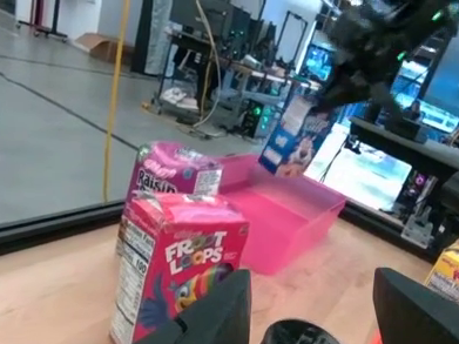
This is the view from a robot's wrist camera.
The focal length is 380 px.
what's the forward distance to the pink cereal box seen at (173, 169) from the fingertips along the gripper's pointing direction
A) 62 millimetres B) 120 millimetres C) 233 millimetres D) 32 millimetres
C

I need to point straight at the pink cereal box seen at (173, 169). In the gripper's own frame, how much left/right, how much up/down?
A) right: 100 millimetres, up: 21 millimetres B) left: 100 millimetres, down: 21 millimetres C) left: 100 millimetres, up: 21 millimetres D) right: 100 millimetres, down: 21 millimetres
B

